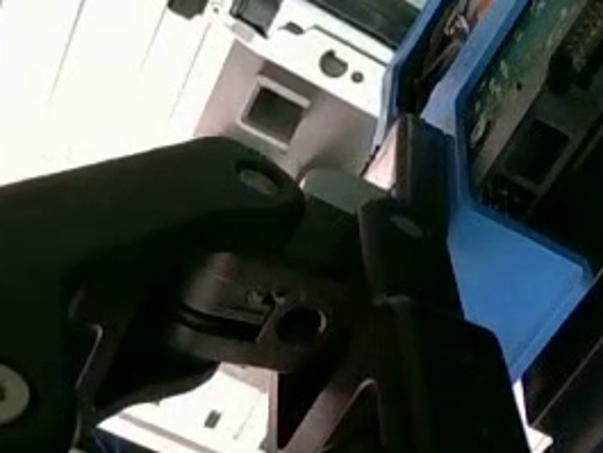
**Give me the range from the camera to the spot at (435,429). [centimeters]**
8.0 centimeters

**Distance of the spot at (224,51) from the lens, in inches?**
19.3 inches

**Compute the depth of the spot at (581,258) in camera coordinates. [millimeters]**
126 millimeters

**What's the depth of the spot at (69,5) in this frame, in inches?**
19.4 inches

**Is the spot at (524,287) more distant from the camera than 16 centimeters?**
no

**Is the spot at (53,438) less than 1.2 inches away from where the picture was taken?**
no

